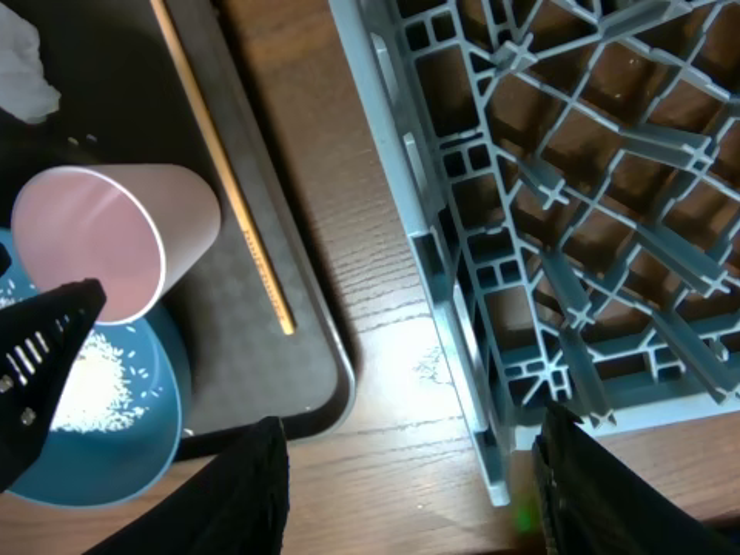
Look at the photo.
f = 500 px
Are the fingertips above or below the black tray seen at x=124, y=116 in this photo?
below

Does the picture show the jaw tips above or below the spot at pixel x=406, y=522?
above

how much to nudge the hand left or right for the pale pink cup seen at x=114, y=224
141 mm left

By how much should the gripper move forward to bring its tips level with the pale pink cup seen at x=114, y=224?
157 mm

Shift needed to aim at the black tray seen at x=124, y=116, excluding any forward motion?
166 mm left, 35 mm up

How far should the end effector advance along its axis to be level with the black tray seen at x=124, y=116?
233 mm

